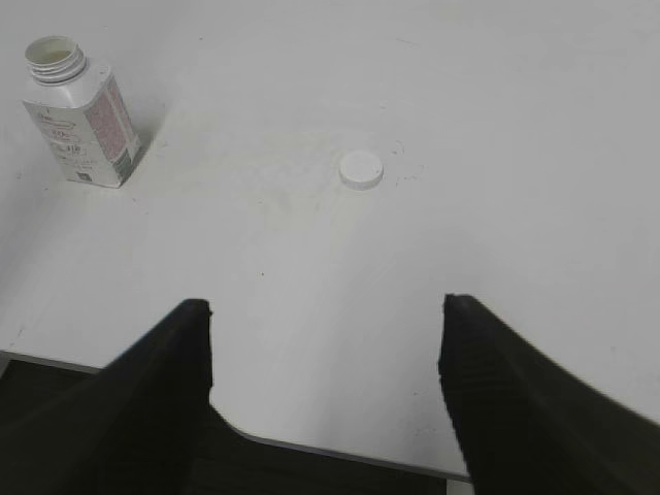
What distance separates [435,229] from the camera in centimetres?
41.8

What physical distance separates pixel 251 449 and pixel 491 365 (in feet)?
3.39

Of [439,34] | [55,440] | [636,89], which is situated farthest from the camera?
[439,34]

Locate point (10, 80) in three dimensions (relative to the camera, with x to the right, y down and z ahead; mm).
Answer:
(-337, -155, 534)

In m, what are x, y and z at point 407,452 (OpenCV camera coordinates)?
(0.047, 0.139, 0.317)

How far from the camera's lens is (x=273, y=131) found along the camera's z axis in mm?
488

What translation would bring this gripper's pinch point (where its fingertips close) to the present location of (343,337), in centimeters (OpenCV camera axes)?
(0.9, 5.3, 24.1)

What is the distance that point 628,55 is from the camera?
55.3 cm

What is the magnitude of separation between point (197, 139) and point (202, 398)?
1.318 feet

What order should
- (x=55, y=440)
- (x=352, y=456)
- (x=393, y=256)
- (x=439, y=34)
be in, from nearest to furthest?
(x=55, y=440), (x=352, y=456), (x=393, y=256), (x=439, y=34)

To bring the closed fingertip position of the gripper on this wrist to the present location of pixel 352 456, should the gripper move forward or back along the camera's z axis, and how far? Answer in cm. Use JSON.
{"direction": "forward", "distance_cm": 19.7}

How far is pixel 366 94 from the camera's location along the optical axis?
0.52 meters

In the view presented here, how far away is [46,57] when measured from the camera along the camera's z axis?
36.3 centimetres

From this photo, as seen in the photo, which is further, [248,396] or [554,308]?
[554,308]

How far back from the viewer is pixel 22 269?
15.65 inches

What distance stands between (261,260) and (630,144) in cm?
35.5

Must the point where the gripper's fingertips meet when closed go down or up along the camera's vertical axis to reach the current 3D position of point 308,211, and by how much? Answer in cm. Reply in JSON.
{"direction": "up", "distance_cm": 4.0}

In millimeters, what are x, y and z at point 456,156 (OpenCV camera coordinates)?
(114, -67, 466)

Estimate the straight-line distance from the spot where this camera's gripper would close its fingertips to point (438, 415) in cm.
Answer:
24.0

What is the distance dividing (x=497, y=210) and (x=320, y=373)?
0.670 feet

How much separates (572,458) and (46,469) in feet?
0.21

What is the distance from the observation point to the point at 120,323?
0.37 meters

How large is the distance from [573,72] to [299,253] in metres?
0.36

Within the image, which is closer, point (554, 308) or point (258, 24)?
point (554, 308)

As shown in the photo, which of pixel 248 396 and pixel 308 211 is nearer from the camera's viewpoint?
pixel 248 396

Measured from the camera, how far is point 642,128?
485mm

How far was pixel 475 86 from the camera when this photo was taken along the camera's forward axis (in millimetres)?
524
